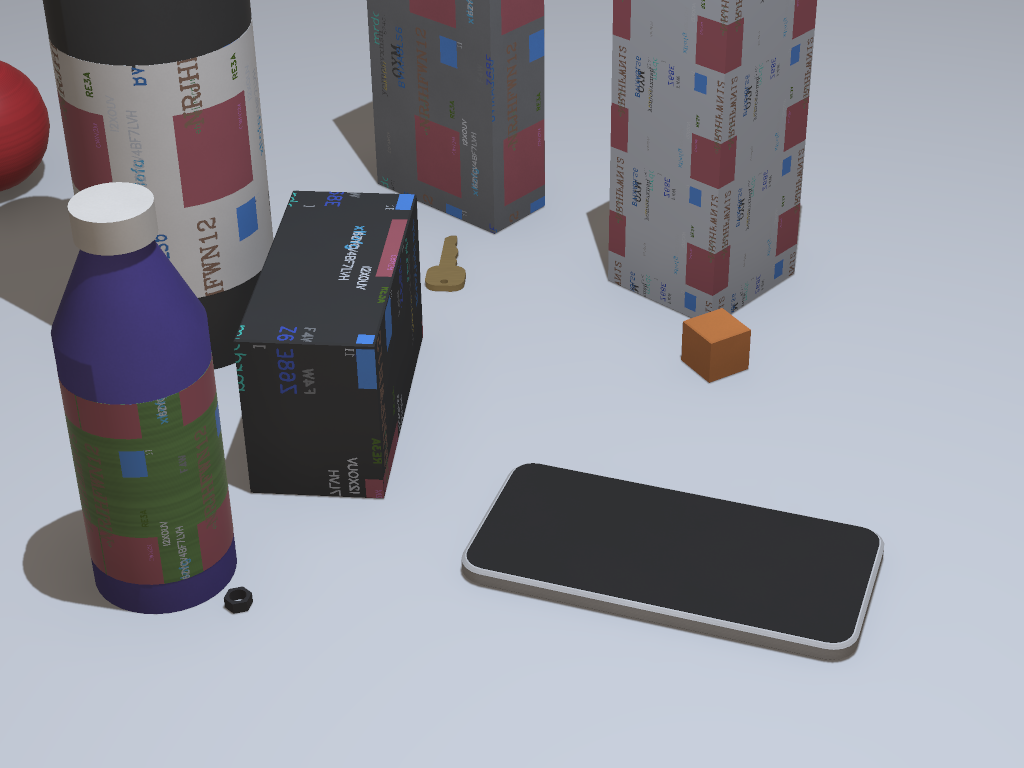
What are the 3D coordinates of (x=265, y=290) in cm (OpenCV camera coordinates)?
(-10.3, -3.9, 77.8)

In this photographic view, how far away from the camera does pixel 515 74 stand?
93.5 centimetres

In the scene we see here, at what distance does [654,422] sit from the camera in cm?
82.9

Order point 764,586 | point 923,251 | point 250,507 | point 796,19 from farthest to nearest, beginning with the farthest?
1. point 923,251
2. point 796,19
3. point 250,507
4. point 764,586

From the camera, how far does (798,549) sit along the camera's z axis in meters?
0.741

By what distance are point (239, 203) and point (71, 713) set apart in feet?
0.842

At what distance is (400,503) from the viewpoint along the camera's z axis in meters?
0.782

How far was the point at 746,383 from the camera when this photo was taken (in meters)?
0.854

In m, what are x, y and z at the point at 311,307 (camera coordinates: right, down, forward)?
(-0.082, -0.031, 0.766)

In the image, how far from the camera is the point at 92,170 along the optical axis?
816mm

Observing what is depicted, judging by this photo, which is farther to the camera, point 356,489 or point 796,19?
point 796,19

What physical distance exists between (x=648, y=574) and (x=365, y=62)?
524mm

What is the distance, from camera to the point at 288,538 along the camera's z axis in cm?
76.4

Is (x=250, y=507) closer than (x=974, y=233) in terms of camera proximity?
Yes

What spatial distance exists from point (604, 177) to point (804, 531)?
1.080 ft

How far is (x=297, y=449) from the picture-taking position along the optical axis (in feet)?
2.539

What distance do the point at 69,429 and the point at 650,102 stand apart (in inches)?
12.49
